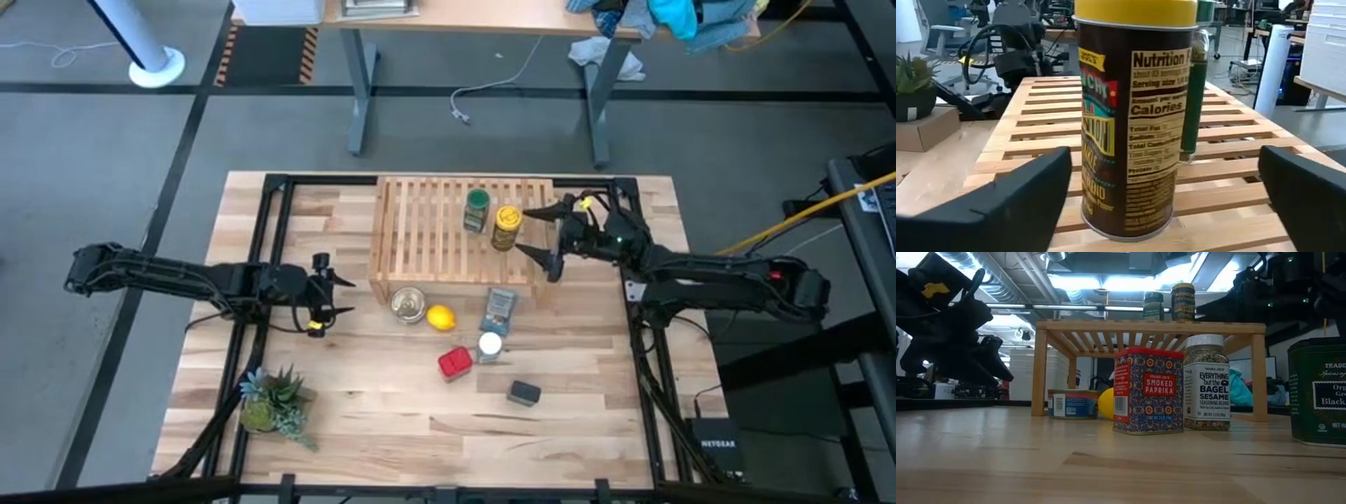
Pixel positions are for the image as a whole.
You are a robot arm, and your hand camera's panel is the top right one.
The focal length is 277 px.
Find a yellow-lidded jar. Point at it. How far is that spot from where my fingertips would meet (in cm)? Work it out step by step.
Where the fingertips would meet: at (1167, 163), depth ≈ 10.9 cm
Yellow-lidded jar: at (1137, 108), depth ≈ 10.3 cm
Forward = object depth - fingertip depth = 10.3 - 10.9 = -0.6 cm
Right of the fingertips ≈ -1.2 cm
Down from the fingertips ≈ -2.1 cm
Total distance = sqrt(forward^2 + right^2 + down^2) = sqrt((-0.6)^2 + (-1.2)^2 + (-2.1)^2) = 2.5 cm
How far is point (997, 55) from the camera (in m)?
0.46
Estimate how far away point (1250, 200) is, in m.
0.16
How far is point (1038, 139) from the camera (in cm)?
22.1
